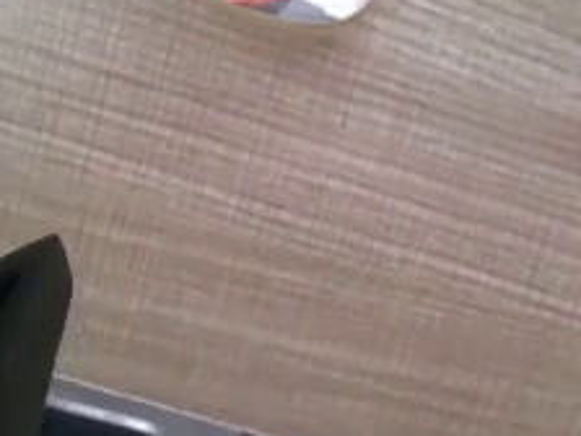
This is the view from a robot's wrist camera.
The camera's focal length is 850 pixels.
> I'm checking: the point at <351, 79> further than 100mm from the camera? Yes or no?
Yes.
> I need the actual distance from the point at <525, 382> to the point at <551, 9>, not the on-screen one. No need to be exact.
113mm.
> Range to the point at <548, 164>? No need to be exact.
255mm.
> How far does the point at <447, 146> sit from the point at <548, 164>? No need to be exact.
31mm.
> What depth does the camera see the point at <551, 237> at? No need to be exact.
255mm.
